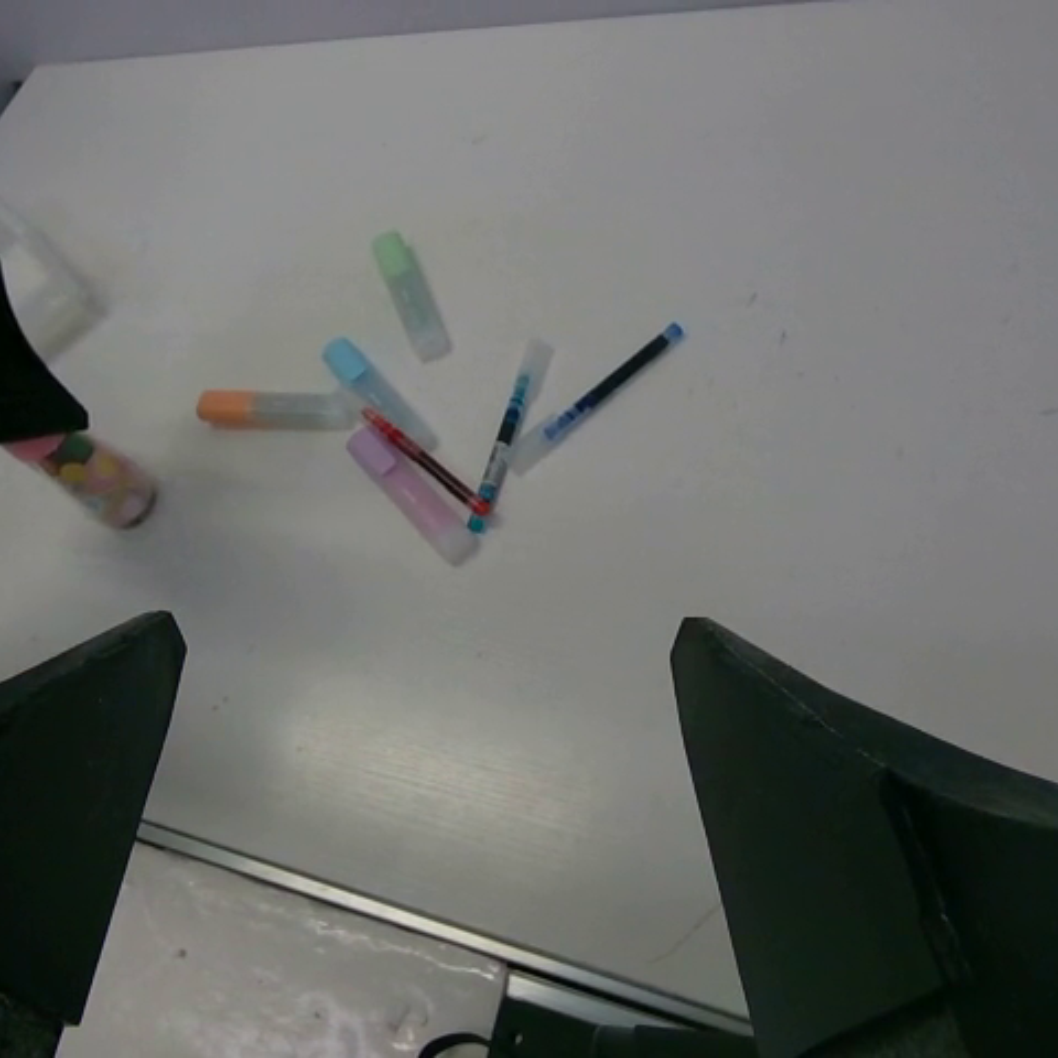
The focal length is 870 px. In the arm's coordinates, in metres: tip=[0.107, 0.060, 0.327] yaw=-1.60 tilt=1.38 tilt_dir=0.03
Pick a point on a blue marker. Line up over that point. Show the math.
Blue marker: at (536, 441)
Where the gripper would land: (636, 867)
Offset right in the picture ≈ -0.038 m
Offset up in the picture ≈ 0.249 m
Picture right, in the arm's axes = (cos(yaw), sin(yaw)) = (cos(-1.60), sin(-1.60)) = (-0.029, -1.000)
Picture up, in the arm's axes = (-sin(yaw), cos(yaw)) = (1.000, -0.029)
Move = offset right × picture right + offset up × picture up = -0.038 × (-0.029, -1.000) + 0.249 × (1.000, -0.029) = (0.250, 0.031) m
Goal = tip + move = (0.107, 0.060) + (0.250, 0.031) = (0.357, 0.091) m
Distance to move = √(0.250² + 0.031²) = 0.252 m
Already lined up (within 0.02 m)? 0.252 ≥ 0.02, so no
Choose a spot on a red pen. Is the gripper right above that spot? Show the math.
Red pen: at (384, 428)
Where the gripper would land: (636, 867)
Offset right in the picture ≈ -0.135 m
Offset up in the picture ≈ 0.267 m
Picture right, in the arm's axes = (cos(yaw), sin(yaw)) = (cos(-1.60), sin(-1.60)) = (-0.029, -1.000)
Picture up, in the arm's axes = (-sin(yaw), cos(yaw)) = (1.000, -0.029)
Move = offset right × picture right + offset up × picture up = -0.135 × (-0.029, -1.000) + 0.267 × (1.000, -0.029) = (0.271, 0.127) m
Goal = tip + move = (0.107, 0.060) + (0.271, 0.127) = (0.378, 0.187) m
Distance to move = √(0.271² + 0.127²) = 0.299 m
Lined up (within 0.02 m)? 0.299 ≥ 0.02, so no
